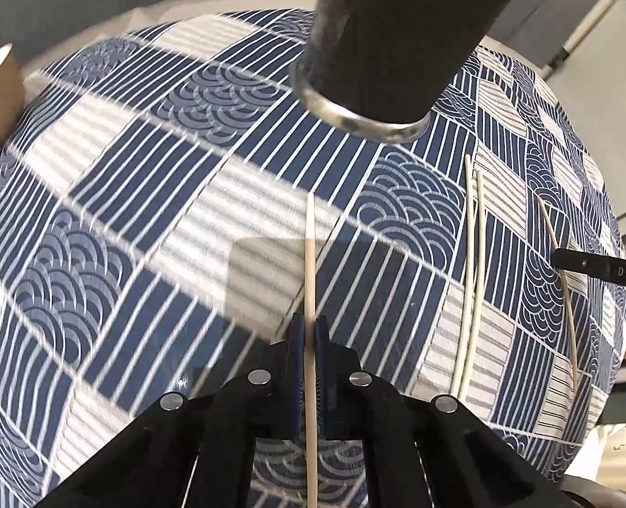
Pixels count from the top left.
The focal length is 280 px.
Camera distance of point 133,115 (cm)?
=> about 14.1 centimeters
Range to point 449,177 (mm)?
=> about 183 millimeters
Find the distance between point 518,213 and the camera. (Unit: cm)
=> about 19.6 centimeters
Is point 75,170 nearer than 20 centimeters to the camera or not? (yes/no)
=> yes
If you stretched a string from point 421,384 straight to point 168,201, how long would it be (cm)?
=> about 16.8 centimeters
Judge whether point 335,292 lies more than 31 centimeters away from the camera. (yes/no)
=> no
